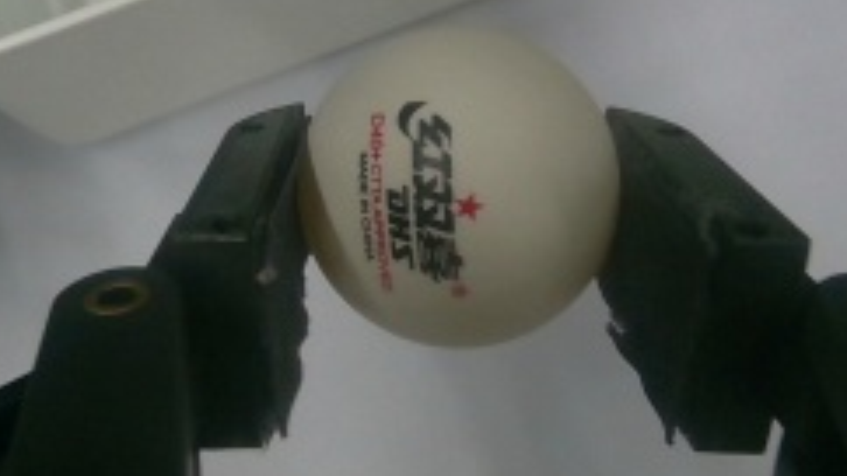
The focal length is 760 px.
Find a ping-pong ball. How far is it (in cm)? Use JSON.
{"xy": [456, 169], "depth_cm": 8.0}
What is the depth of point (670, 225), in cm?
7.9
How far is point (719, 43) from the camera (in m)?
0.28
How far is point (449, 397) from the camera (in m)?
0.24
